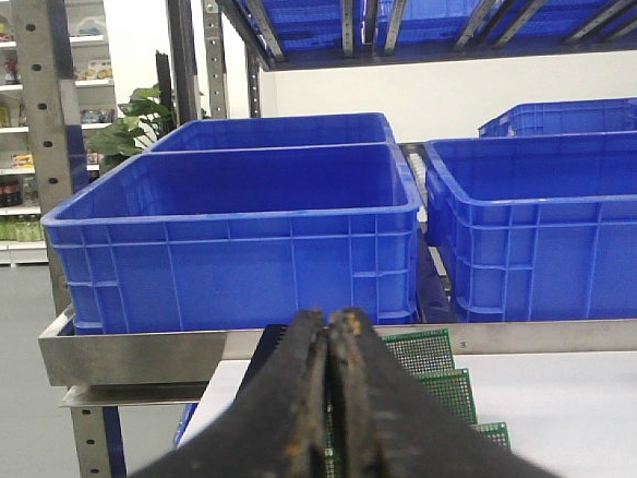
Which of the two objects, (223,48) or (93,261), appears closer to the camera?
(93,261)

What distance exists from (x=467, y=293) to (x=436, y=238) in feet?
0.615

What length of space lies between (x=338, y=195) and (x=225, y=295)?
0.327m

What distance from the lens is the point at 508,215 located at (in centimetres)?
57.0

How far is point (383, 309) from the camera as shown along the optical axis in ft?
2.047

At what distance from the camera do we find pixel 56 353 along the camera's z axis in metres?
0.640

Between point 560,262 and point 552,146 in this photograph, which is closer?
point 560,262

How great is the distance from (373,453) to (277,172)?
2.689 feet

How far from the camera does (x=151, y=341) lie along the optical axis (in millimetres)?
630

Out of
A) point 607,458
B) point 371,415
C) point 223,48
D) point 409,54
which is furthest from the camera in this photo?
point 409,54

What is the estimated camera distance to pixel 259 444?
6.7 cm

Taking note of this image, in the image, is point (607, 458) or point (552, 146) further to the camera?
point (552, 146)

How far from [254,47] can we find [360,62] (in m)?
0.541

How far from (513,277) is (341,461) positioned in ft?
1.792

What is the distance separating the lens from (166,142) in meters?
1.043

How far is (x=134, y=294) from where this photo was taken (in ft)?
2.032

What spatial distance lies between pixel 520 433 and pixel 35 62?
70.5 cm

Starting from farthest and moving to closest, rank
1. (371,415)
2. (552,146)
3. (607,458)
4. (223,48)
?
(223,48)
(552,146)
(607,458)
(371,415)

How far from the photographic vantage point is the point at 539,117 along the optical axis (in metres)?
1.802

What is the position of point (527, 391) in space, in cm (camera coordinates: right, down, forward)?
(20.9, 15.2, 54.0)

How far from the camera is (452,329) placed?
2.031 ft

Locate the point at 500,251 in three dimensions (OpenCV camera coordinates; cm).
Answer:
(20.0, 1.4, 59.0)

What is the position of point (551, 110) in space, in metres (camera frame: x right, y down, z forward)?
(0.781, -0.430, 1.784)
